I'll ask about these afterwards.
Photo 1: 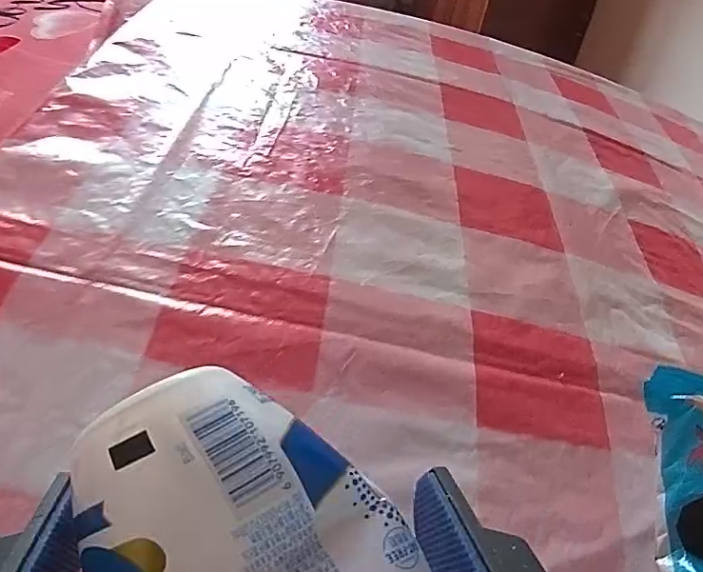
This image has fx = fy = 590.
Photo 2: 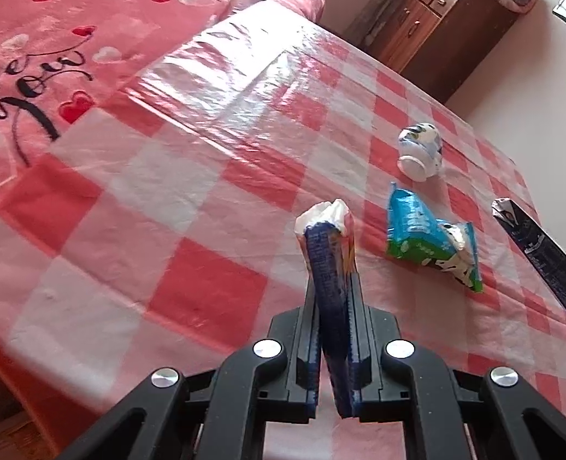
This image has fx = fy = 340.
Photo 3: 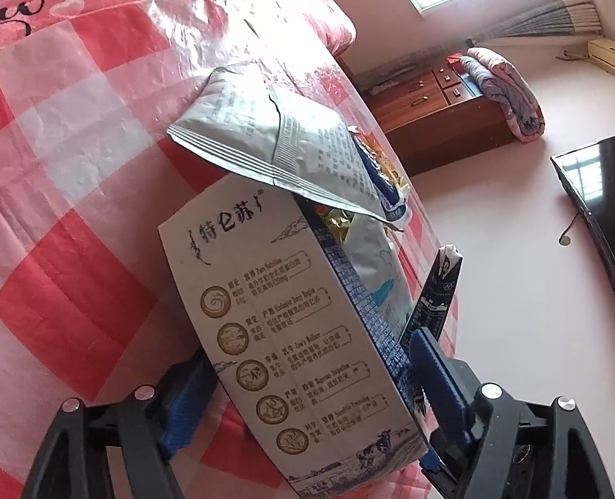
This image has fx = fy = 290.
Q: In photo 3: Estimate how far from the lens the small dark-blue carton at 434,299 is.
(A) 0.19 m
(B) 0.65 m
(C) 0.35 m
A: A
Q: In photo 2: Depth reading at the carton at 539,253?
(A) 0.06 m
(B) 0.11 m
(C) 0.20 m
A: C
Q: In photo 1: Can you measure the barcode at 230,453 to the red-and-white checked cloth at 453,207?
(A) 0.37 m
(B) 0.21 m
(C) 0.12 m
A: B
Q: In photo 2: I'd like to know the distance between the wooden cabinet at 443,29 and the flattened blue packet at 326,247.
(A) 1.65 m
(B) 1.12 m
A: A
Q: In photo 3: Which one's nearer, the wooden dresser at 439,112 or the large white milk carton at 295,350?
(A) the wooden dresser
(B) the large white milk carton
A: B
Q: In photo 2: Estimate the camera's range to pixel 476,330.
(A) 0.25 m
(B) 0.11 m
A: A
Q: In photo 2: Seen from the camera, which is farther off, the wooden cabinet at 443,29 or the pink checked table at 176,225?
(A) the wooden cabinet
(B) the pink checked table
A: A
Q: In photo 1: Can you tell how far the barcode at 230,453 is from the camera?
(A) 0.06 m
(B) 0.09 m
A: B
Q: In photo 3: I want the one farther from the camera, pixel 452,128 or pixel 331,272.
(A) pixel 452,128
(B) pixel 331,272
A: A
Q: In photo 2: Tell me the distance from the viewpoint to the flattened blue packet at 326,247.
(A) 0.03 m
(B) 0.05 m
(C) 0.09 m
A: C
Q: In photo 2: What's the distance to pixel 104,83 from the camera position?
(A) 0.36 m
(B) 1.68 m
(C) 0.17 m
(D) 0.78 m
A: A
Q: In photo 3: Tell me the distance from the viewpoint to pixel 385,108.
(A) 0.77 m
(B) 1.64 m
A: B
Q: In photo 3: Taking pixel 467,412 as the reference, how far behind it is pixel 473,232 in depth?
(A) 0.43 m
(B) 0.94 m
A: B
